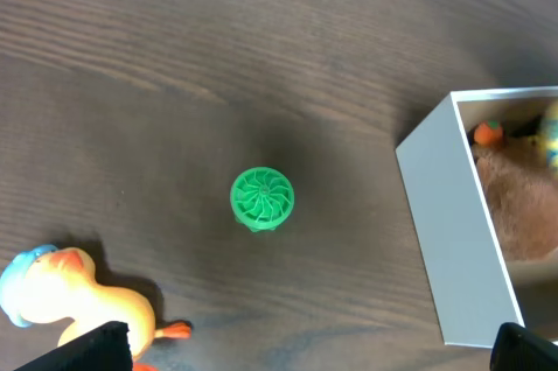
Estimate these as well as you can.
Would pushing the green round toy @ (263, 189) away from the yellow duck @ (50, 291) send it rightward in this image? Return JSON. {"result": "yes"}
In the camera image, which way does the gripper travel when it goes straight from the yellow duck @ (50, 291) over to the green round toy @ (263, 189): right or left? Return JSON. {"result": "right"}
